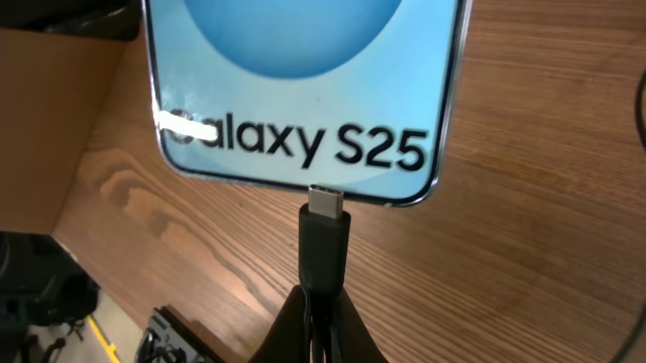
side offset from the fingertips to the phone: left: 0.3 cm
Image-frame vertical shift to point the fingers at the phone: up
